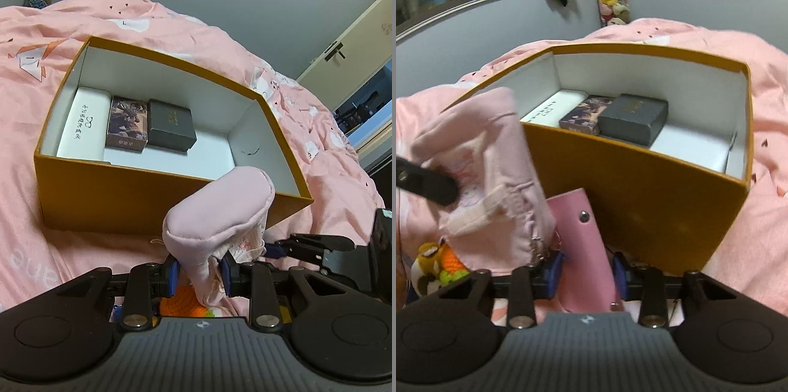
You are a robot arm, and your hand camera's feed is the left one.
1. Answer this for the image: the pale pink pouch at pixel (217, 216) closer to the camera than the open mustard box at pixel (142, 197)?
Yes
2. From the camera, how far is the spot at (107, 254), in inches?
8.4in
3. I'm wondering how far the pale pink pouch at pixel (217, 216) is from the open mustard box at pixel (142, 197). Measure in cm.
7.9cm
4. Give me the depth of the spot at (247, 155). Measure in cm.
38.0cm
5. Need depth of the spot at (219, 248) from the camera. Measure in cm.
12.6cm
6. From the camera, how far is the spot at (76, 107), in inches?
9.8in
